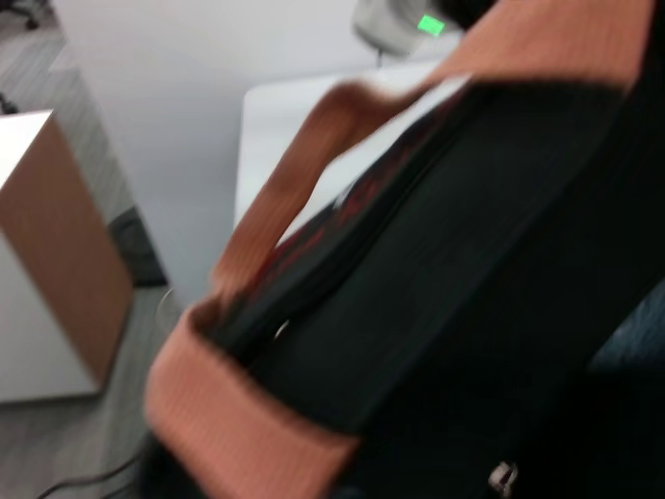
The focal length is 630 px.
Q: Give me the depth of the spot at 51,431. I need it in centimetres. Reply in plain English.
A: Along the camera's viewing axis, the spot at 51,431 is 144.4 centimetres out.
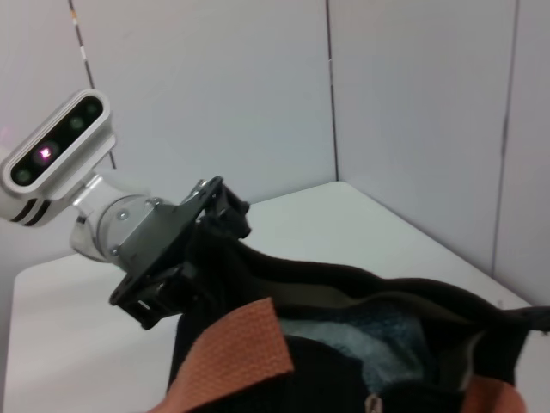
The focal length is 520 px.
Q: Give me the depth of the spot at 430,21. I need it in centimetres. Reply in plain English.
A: Along the camera's viewing axis, the spot at 430,21 is 64.8 centimetres out.
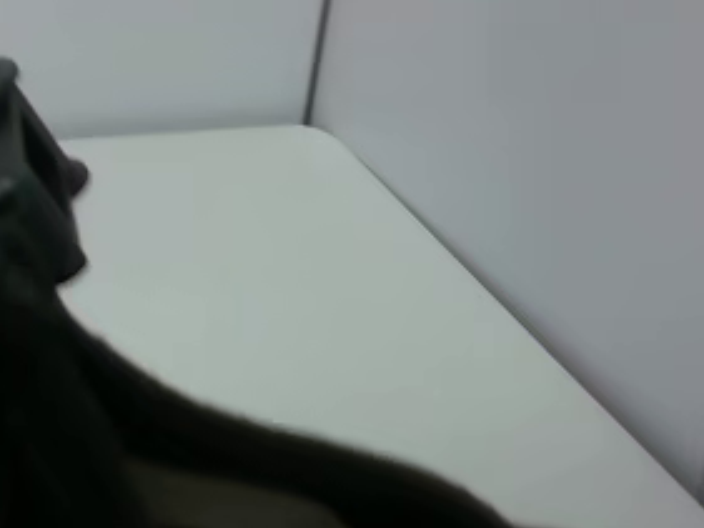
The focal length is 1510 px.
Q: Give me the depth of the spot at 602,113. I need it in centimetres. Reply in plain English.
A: Along the camera's viewing axis, the spot at 602,113 is 71.4 centimetres out.
